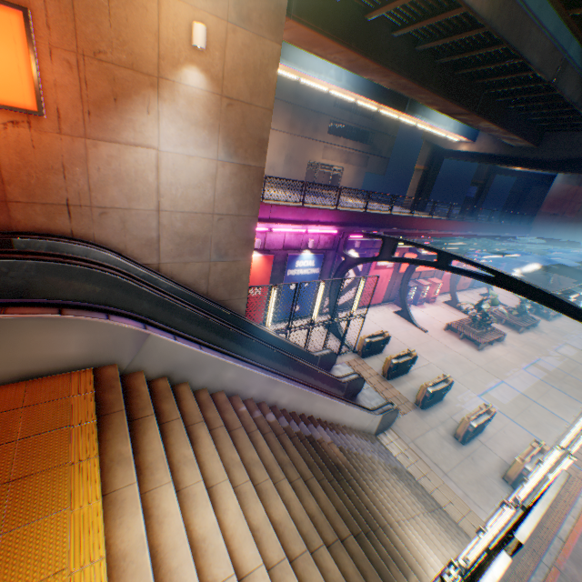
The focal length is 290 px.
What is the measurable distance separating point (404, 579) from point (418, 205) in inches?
1446

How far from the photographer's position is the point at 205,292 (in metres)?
9.73

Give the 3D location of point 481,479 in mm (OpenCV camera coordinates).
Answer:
(7120, 7052, 10875)

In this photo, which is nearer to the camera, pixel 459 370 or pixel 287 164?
pixel 459 370

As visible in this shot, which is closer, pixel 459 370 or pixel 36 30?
pixel 36 30

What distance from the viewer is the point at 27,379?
151 inches

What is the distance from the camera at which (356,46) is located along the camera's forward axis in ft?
40.5

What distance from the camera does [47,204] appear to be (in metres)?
6.55

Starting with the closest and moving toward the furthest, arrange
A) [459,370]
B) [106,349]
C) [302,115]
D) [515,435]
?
[106,349], [515,435], [459,370], [302,115]

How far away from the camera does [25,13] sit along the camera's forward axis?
511 cm

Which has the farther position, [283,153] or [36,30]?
[283,153]

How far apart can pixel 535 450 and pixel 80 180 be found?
1676 cm

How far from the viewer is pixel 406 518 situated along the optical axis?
696cm

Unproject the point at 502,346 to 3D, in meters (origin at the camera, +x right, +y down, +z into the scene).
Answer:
(15.21, 4.02, 20.94)

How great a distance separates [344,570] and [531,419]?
50.8ft

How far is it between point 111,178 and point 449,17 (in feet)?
44.6

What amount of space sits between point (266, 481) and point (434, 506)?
7734mm

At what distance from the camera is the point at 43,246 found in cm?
645

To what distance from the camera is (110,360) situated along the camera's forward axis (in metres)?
4.34

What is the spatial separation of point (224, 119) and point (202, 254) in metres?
3.78

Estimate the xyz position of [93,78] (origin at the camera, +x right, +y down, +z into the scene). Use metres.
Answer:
(-4.11, -4.42, 6.05)

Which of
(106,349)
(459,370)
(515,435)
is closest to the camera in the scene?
(106,349)

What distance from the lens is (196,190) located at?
26.7ft
